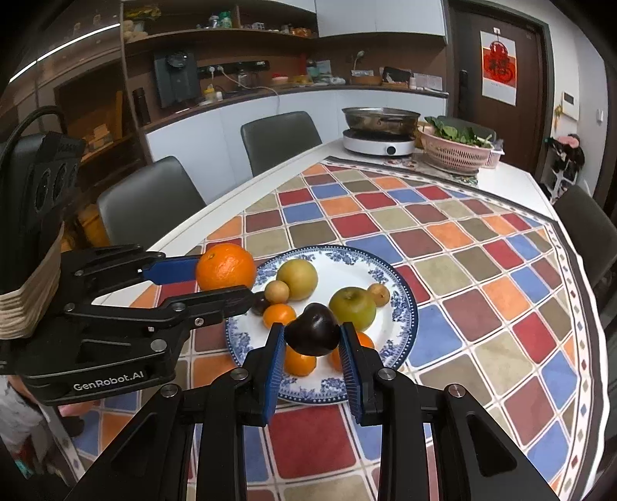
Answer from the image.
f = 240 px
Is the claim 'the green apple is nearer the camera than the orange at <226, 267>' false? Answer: yes
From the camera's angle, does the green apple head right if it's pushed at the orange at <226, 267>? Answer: no
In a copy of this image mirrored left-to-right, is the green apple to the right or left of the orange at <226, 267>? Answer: left
